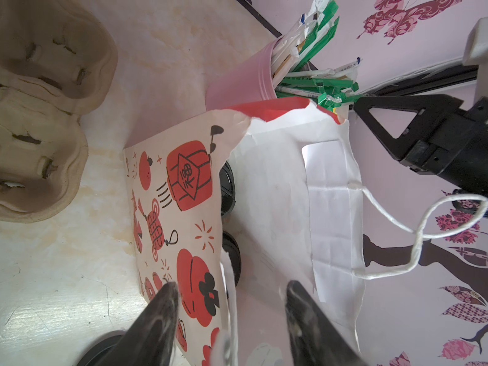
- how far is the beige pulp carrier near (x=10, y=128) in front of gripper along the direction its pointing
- 5.8 in
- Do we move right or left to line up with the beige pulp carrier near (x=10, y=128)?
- left
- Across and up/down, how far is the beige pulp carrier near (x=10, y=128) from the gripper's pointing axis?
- left 8.6 in / up 1.4 in
